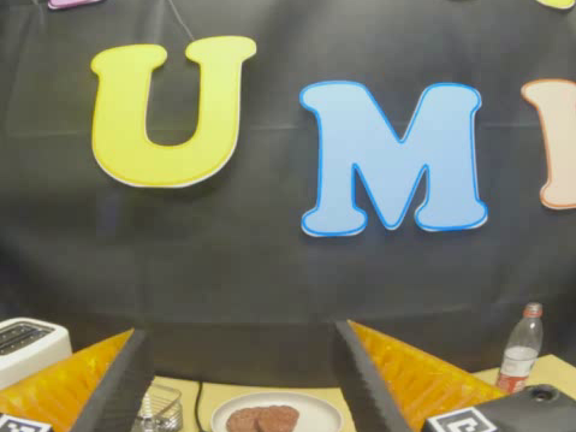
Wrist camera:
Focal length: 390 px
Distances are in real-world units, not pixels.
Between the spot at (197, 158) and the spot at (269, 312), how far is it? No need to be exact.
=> 36 centimeters.
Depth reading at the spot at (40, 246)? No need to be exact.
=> 70 centimeters.
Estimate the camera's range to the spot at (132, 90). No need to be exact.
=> 70 centimeters.
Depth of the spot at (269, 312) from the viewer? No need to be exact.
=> 73 centimeters.
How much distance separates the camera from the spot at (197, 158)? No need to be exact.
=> 70 centimeters.
